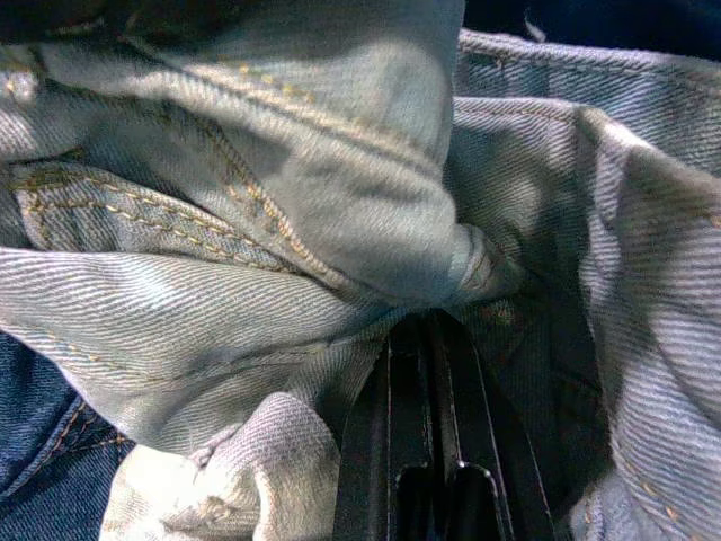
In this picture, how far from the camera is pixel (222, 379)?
8.9 centimetres
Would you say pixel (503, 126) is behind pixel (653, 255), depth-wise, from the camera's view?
yes
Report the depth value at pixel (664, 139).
7.9 centimetres
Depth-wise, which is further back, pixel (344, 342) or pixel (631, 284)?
pixel (344, 342)
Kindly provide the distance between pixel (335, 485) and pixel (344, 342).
2.7 centimetres
